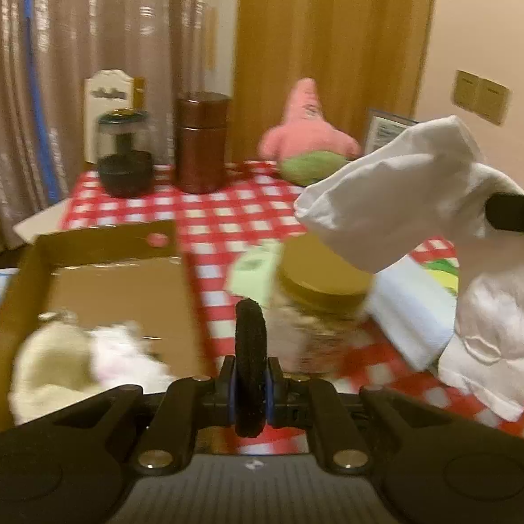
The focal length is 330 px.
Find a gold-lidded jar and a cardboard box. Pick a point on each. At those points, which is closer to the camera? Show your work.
Gold-lidded jar: at (320, 293), depth ≈ 26.8 cm
Cardboard box: at (106, 275), depth ≈ 45.3 cm
Comparison: 26.8 < 45.3
Answer: gold-lidded jar
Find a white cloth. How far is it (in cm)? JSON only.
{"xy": [414, 311], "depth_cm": 35.1}
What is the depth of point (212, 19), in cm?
81.1
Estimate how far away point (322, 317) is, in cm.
28.6
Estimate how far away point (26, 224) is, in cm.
111.4
